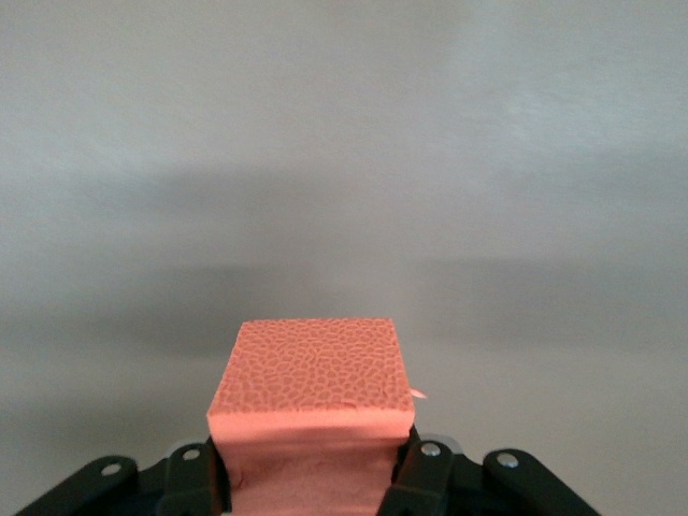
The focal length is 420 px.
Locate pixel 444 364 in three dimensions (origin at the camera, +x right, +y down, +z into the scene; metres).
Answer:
(0.080, 0.086, 0.341)

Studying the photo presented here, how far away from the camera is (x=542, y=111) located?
0.293 m

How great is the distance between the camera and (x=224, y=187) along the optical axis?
314mm

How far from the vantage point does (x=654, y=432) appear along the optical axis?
345 mm

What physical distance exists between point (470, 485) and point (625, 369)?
301 millimetres

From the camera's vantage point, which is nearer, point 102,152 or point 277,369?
point 277,369

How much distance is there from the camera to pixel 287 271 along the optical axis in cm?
33.0

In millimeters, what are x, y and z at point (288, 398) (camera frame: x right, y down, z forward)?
(-17, 41, 124)

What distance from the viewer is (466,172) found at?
1.001 ft

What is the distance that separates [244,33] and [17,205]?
222mm

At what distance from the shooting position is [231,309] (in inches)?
13.30

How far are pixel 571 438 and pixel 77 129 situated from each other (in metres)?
0.465

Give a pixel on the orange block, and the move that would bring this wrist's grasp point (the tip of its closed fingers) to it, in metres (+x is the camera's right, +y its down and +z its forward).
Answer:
(311, 399), offset (0.000, -0.018, -0.039)

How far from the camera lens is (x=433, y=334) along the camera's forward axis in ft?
1.101

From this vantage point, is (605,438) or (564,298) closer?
(564,298)

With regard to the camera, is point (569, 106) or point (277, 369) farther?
point (569, 106)

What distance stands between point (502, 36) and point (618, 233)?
0.550 feet

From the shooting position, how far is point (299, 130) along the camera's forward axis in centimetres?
30.4
